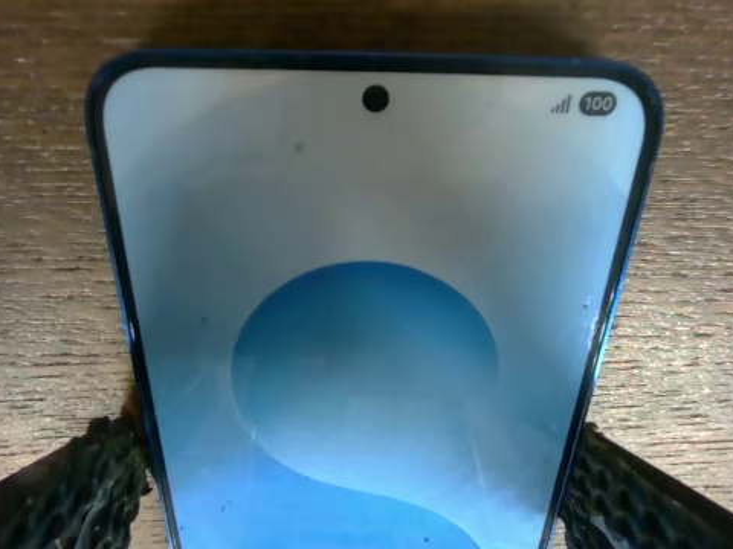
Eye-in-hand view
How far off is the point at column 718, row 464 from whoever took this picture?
about 4.1 inches
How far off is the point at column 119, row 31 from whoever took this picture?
about 2.7 inches
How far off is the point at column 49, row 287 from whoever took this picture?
about 3.3 inches
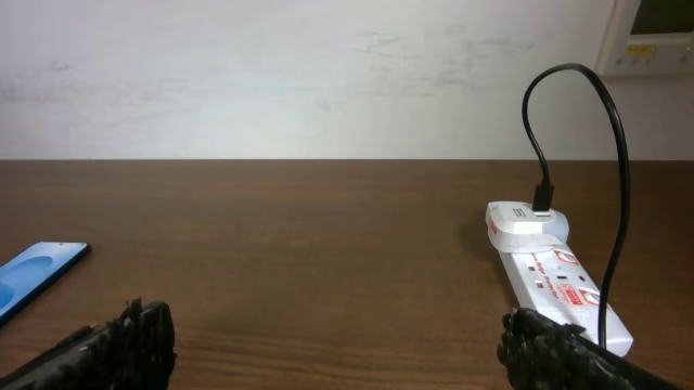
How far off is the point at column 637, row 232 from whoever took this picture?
about 16.2 inches
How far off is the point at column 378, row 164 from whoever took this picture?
about 24.2 inches
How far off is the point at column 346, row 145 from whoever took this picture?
about 24.7 inches
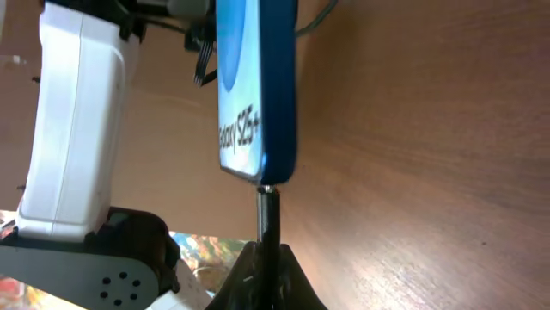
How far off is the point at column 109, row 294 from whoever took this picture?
about 9.4 inches
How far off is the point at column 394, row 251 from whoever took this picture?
about 14.5 inches
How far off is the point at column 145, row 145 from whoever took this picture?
about 31.1 inches
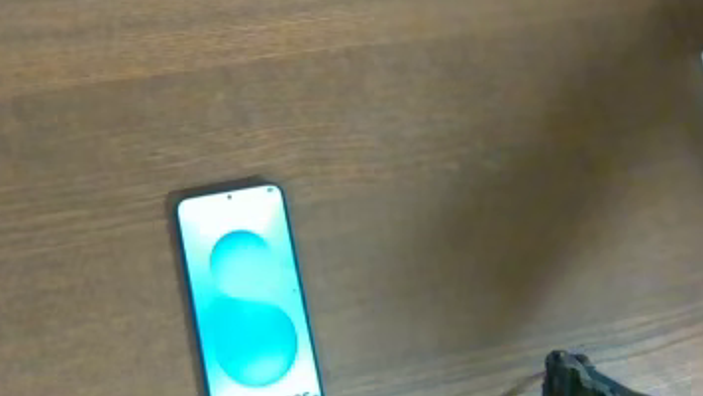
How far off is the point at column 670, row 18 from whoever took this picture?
about 23.8 inches
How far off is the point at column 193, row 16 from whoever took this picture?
about 17.5 inches
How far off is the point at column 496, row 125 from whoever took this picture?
about 20.6 inches
